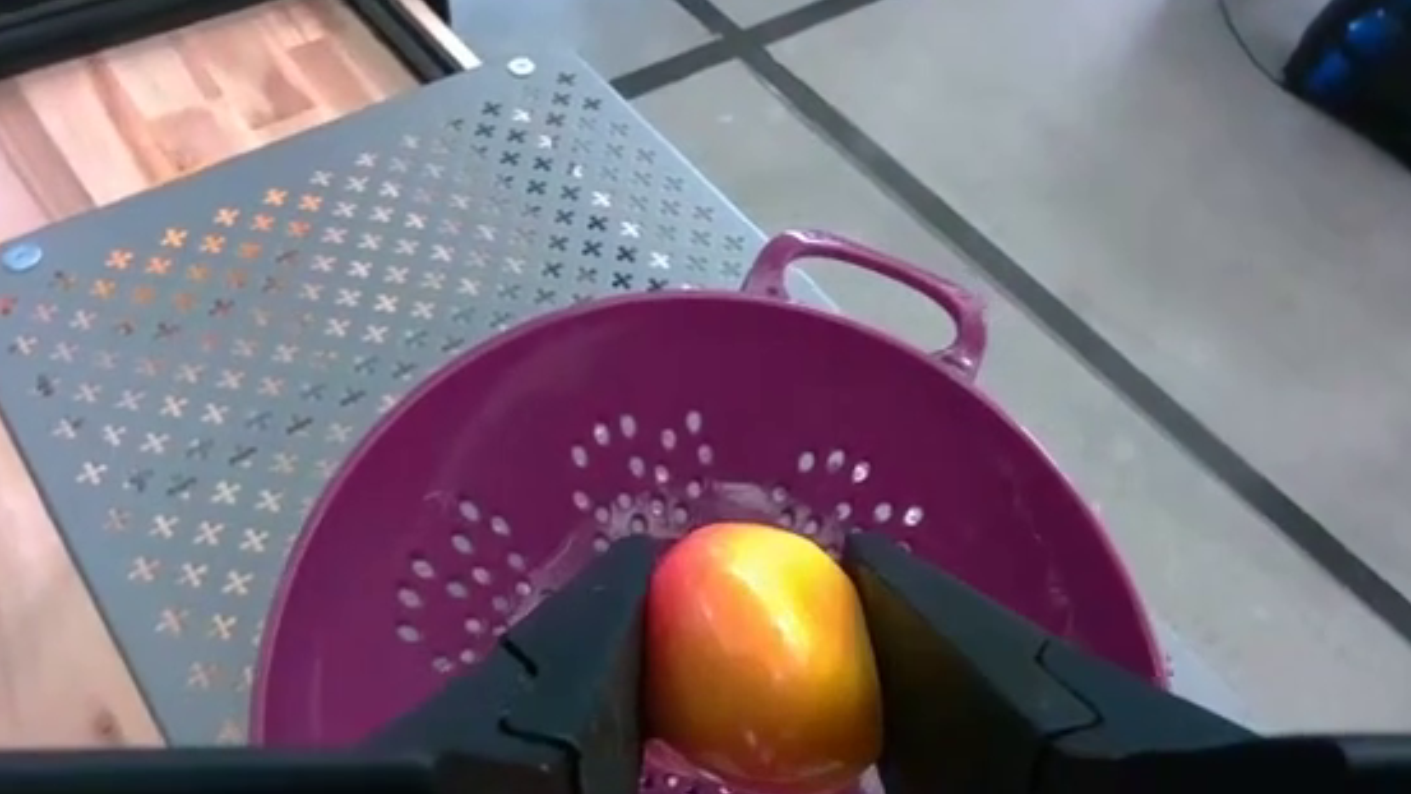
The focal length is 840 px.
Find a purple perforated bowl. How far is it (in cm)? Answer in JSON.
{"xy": [667, 412], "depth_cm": 18.6}
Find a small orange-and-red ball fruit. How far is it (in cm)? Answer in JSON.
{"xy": [761, 672], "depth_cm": 8.5}
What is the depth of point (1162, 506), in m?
1.43
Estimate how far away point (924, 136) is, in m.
1.83
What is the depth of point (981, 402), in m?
0.17
